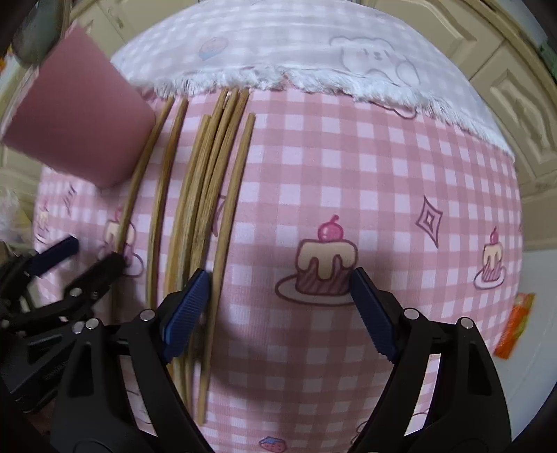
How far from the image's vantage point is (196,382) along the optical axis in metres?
0.108

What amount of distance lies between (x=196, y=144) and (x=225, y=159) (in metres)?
0.024

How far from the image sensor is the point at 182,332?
0.075 metres

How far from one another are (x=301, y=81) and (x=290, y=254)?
11.9cm

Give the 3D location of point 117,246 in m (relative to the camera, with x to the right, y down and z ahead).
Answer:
(-0.117, 0.023, 0.121)

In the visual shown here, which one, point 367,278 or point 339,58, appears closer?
point 367,278

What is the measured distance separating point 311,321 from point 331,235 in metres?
0.052

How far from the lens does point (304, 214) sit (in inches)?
4.82

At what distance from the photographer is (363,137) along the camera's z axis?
5.05 inches

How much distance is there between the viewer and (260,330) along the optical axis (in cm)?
11.3

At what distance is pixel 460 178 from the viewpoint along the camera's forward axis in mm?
122

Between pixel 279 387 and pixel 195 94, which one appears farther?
pixel 195 94

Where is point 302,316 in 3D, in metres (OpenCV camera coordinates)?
(0.013, 0.058, 0.114)

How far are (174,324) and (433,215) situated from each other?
15.9 cm

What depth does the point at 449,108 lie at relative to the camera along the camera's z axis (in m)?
0.128

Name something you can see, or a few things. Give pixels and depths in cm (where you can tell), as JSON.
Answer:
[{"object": "cup", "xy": [80, 122]}, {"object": "orange packet", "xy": [515, 324]}, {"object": "white fringed cloth", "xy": [296, 52], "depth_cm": 13.8}]

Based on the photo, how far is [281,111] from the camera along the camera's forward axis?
0.434ft
